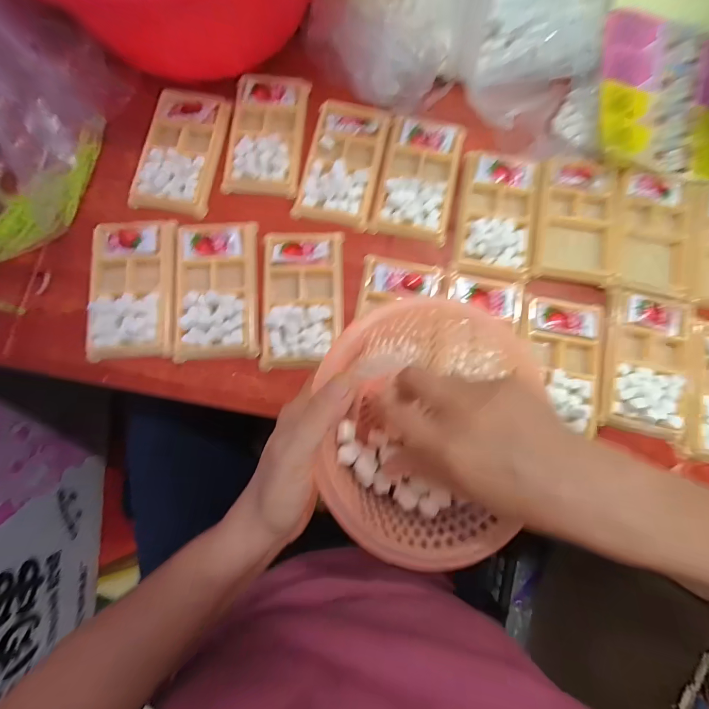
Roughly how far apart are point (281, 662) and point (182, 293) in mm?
300

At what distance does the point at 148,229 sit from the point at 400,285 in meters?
0.26

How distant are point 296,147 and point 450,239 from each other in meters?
0.19

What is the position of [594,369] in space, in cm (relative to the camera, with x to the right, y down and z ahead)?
(22.8, 1.4, 32.2)

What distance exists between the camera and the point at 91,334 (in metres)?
0.32

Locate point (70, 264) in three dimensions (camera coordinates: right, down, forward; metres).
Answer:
(-0.287, -0.091, 0.344)

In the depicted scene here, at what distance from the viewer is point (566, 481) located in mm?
170

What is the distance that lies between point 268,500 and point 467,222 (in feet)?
1.03

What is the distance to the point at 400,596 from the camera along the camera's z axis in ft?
0.92

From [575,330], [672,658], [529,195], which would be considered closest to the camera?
[575,330]

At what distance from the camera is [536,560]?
2.285ft

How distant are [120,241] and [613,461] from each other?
428 millimetres

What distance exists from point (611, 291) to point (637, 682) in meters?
0.53

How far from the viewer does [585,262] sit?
0.35 m

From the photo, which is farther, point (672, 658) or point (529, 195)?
point (672, 658)

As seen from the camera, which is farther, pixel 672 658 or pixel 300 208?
pixel 672 658

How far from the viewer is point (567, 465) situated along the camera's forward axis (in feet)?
0.56

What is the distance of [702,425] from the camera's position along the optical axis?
0.31m

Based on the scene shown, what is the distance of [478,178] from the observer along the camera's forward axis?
1.170 ft

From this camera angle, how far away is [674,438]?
31.2 centimetres

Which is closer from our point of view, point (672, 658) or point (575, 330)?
point (575, 330)

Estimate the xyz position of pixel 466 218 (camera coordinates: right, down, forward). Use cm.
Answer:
(11.5, -13.9, 34.8)

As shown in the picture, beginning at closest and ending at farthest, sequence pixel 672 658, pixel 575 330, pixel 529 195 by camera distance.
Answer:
1. pixel 575 330
2. pixel 529 195
3. pixel 672 658
